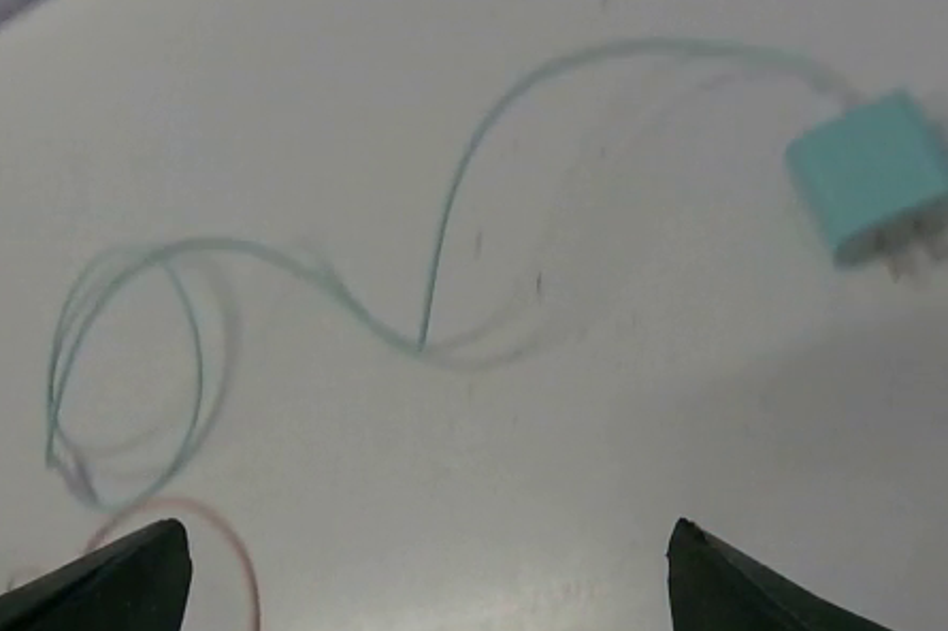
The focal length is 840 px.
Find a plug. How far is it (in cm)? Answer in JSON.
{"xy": [885, 188], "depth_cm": 27.4}
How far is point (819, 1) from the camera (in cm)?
31.9
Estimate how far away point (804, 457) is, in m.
0.28
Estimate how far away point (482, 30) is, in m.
0.38
